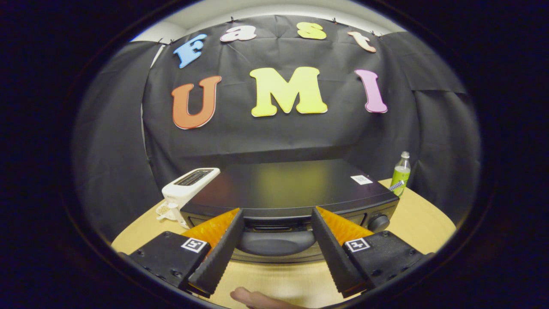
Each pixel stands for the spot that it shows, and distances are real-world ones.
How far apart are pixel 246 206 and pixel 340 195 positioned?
0.13 m

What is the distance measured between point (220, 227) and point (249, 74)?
27.66 inches

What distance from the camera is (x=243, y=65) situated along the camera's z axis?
0.54m

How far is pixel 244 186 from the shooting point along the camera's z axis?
22.3cm

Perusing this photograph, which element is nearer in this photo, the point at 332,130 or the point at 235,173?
the point at 235,173

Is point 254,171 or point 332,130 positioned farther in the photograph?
point 332,130

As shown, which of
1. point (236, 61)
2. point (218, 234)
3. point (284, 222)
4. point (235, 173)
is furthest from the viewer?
point (236, 61)

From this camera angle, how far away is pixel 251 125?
565 mm

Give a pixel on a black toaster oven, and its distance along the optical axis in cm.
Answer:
(291, 184), 21.9 cm

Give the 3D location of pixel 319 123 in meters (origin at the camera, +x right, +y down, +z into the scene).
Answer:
(0.177, -0.162, 0.558)

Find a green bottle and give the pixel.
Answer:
[401, 174]

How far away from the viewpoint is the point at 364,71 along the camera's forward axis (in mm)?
487

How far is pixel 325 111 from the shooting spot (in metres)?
0.55

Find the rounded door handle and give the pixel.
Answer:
[274,243]

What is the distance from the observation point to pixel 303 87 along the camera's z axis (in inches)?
21.66

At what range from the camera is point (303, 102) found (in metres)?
0.56

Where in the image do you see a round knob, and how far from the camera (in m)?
(378,222), 0.129 m

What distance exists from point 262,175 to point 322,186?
0.394 feet

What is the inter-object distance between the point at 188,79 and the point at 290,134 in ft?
2.28

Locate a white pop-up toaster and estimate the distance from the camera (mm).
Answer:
(188, 184), 296 mm

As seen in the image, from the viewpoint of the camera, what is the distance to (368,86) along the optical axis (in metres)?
0.50

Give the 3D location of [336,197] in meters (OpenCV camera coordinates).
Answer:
(0.077, 0.062, 0.164)

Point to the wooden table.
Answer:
(424, 219)
